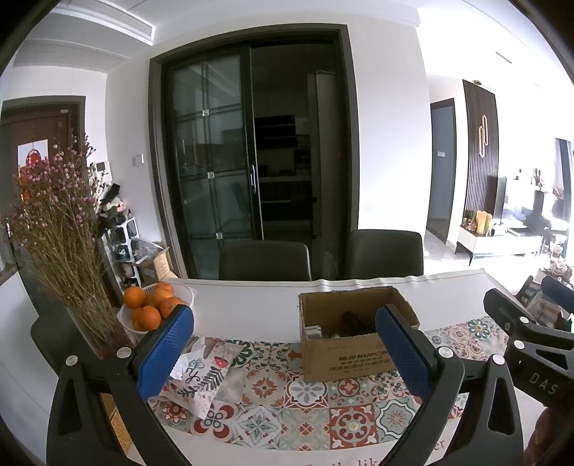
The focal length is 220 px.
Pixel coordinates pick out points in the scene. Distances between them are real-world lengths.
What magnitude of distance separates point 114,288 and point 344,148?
7.866ft

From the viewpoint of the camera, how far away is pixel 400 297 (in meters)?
0.449

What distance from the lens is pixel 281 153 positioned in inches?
123.89

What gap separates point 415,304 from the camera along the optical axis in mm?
621

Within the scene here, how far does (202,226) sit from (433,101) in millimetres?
3717

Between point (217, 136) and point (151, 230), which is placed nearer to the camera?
point (217, 136)

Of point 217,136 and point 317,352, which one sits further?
point 217,136

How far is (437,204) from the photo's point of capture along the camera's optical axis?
10.464 feet

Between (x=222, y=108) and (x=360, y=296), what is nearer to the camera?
(x=360, y=296)

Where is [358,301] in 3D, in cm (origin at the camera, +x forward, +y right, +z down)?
(50.0, 17.9, 13.8)

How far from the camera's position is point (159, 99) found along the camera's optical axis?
4.252 ft

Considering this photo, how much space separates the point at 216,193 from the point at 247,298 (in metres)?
1.185

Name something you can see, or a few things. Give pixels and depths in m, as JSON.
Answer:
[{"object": "open cardboard box", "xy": [344, 353], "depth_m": 0.374}, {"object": "crumpled patterned cloth", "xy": [201, 373], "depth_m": 0.385}, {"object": "patterned table runner", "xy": [287, 405], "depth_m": 0.371}]

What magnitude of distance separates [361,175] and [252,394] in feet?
4.734

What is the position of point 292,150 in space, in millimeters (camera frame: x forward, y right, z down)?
(3112, 118, -1402)

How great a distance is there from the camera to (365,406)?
13.53 inches

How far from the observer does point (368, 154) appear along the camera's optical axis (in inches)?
53.66

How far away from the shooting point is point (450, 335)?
46.5 centimetres
